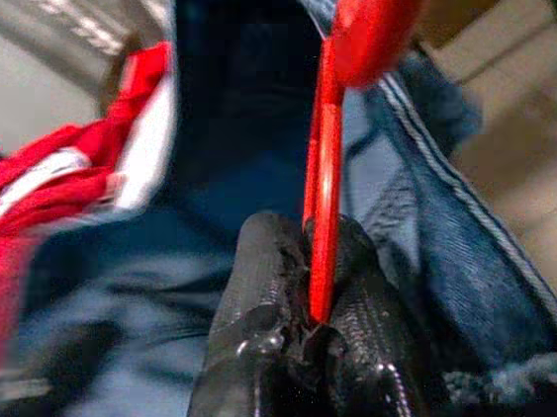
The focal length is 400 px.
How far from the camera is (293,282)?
6.5 cm

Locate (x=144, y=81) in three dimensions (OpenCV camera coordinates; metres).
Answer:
(-0.271, -0.257, 0.788)

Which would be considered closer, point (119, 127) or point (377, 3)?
point (377, 3)

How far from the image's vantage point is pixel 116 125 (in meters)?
0.750

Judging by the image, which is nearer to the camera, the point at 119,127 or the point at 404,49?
the point at 404,49

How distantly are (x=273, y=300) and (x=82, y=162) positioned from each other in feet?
2.309

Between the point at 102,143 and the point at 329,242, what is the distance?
2.412 feet

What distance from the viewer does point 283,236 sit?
0.075 metres

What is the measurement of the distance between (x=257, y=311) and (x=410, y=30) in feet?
0.140

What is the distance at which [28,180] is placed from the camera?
603 mm

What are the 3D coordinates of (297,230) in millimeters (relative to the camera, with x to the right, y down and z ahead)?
(4, 5, 80)

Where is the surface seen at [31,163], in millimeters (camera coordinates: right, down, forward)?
(-412, -75, 648)

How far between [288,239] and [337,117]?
0.079 feet

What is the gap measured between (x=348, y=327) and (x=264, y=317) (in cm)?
1.3

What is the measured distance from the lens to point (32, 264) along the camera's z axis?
20.4cm

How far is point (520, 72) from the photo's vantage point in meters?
0.967

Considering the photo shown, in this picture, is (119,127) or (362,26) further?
(119,127)

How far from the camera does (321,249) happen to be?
62mm

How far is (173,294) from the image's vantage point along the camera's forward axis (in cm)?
22.7

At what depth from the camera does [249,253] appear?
0.235 ft
